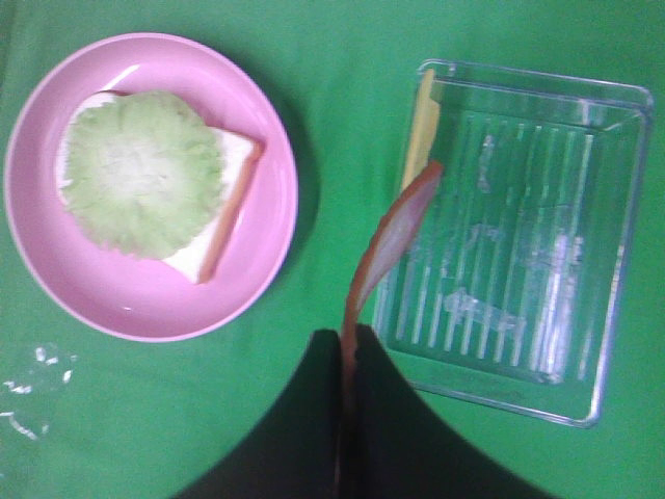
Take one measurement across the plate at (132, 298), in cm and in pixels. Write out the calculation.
True size ≈ 20.9 cm
Edges: (150, 33), (150, 341)
Size in the image = 341 − 33 = 308 px
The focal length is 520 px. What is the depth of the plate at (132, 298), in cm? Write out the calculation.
Depth = focal length × true size ÷ size in the image = 520 × 20.9 ÷ 308 = 35.3 cm
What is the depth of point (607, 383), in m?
0.348
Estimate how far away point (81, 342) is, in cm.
40.0
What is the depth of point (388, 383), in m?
0.091
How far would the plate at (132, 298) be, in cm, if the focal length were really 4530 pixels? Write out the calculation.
Depth = focal length × true size ÷ size in the image = 4530 × 20.9 ÷ 308 = 307.4 cm
